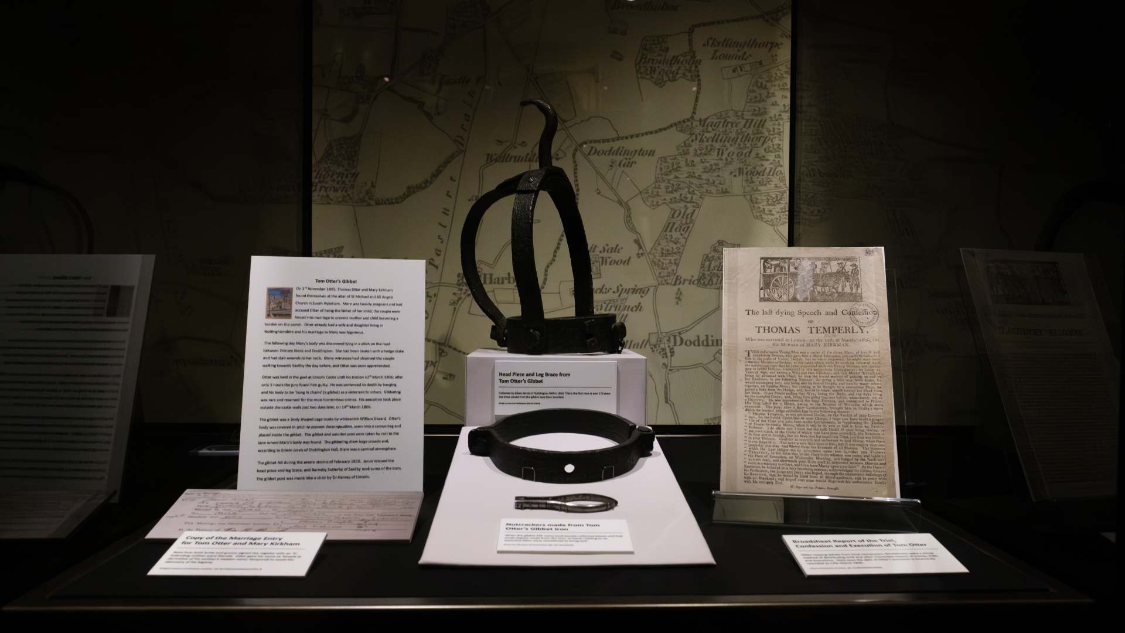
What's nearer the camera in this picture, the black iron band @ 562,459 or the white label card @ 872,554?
the white label card
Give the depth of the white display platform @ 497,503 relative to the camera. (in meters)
0.786 m
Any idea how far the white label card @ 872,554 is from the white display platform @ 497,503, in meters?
0.408 m
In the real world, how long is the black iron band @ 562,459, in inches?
9.2 in
